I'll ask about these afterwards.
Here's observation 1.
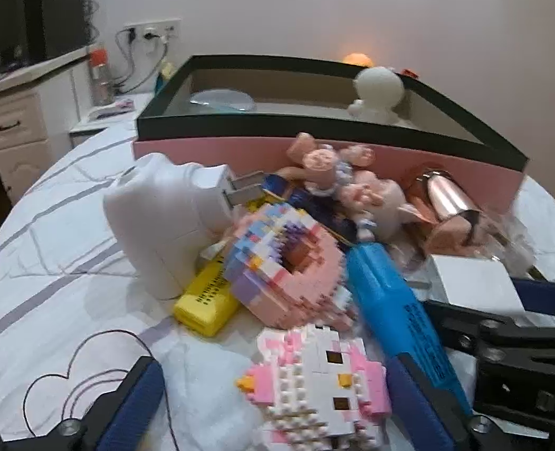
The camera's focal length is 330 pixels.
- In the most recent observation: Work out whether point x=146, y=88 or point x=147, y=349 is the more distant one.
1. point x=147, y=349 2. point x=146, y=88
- 2
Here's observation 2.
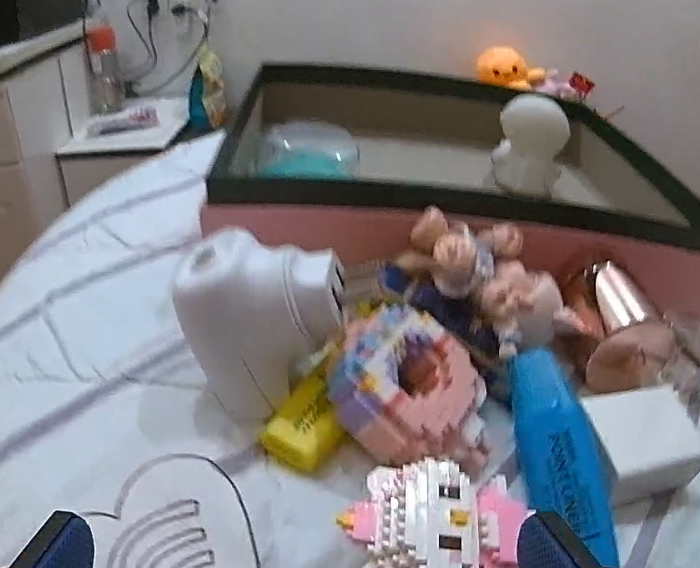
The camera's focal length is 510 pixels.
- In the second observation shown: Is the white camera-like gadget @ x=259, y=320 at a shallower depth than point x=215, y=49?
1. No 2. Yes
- 2
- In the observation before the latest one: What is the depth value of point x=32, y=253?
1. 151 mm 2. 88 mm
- 1
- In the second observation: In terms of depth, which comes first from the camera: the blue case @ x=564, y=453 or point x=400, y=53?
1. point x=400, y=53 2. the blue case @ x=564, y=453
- 2
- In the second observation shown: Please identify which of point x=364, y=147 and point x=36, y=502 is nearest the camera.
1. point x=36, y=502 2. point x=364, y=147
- 1
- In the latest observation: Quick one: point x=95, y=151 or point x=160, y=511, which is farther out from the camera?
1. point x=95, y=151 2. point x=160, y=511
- 1
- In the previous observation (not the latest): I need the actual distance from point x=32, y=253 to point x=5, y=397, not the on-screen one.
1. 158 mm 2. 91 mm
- 2
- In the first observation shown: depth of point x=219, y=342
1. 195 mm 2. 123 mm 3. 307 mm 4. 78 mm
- 2
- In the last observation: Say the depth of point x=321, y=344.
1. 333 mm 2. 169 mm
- 2
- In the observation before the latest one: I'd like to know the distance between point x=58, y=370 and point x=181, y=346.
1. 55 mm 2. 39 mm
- 1
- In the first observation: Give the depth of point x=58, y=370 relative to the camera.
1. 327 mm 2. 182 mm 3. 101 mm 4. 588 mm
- 3
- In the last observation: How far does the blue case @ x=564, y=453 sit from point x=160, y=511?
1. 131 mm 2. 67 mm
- 1
